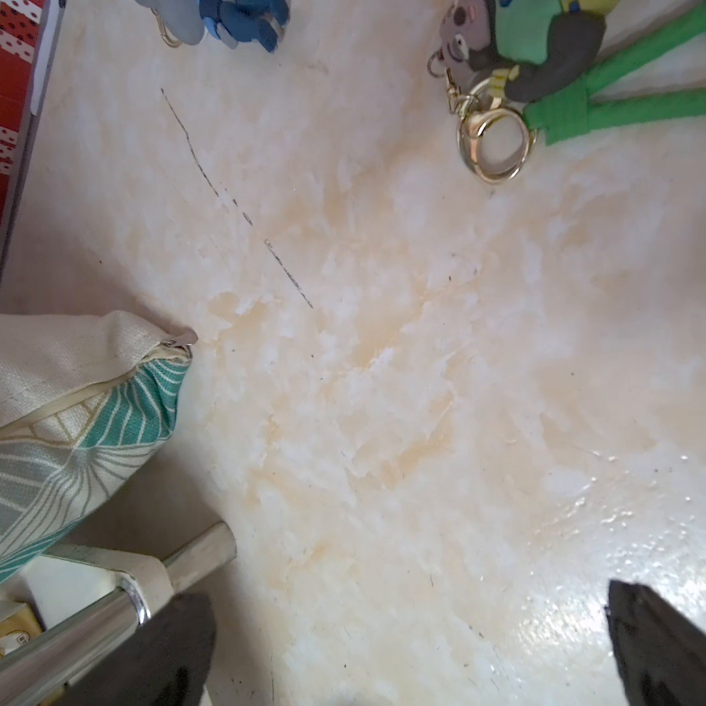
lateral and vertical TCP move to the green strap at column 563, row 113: 48 mm right / 97 mm up
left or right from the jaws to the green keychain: Right
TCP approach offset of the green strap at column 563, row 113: 95 mm
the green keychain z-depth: 133 mm
